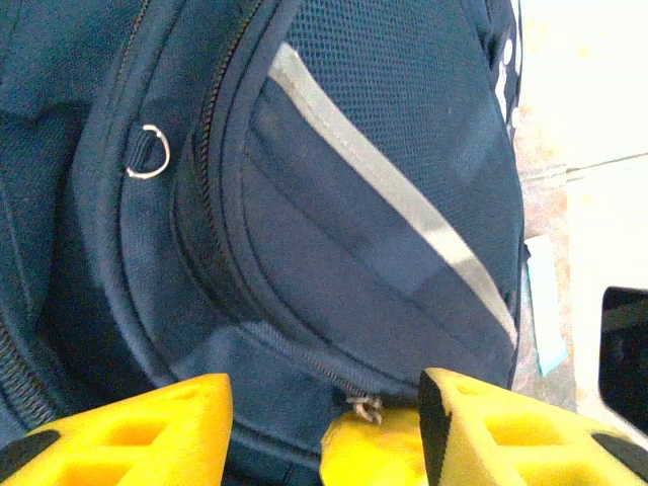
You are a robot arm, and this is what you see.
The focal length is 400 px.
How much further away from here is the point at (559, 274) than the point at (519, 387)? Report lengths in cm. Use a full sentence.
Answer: From the camera, the point at (559, 274) is more distant than the point at (519, 387) by 16.9 cm.
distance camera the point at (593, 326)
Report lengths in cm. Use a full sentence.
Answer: The point at (593, 326) has a depth from the camera of 67.6 cm.
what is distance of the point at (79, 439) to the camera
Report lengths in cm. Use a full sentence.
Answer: The distance from the camera to the point at (79, 439) is 6.4 cm.
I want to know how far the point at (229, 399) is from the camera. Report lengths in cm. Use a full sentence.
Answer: In this image, the depth of the point at (229, 399) is roughly 9.4 cm.
